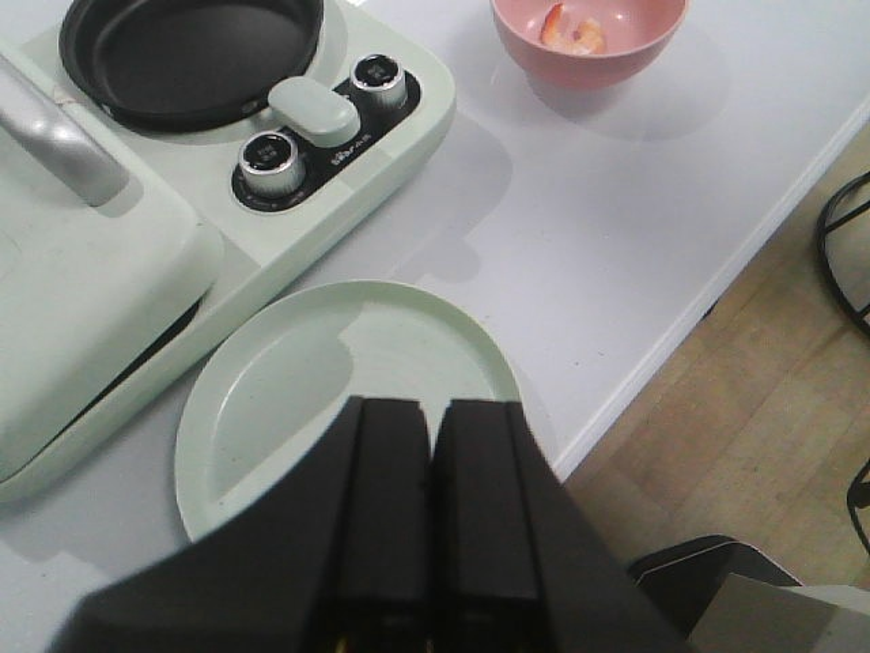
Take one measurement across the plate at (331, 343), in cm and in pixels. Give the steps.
Physical size ≈ 17.2 cm
Edges: (177, 444), (474, 322)
Size in the image = √((474 − 177)² + (444 − 322)²) = 321 px
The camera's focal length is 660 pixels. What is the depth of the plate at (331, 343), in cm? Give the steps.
Distance from the camera = focal length × physical size ÷ size in the image = 660 × 17.2 ÷ 321 = 35.4 cm
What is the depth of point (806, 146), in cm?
45.8
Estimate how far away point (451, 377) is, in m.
0.379
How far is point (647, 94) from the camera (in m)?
0.487
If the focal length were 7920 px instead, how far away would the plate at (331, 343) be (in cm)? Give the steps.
Distance from the camera = focal length × physical size ÷ size in the image = 7920 × 17.2 ÷ 321 = 424.4 cm
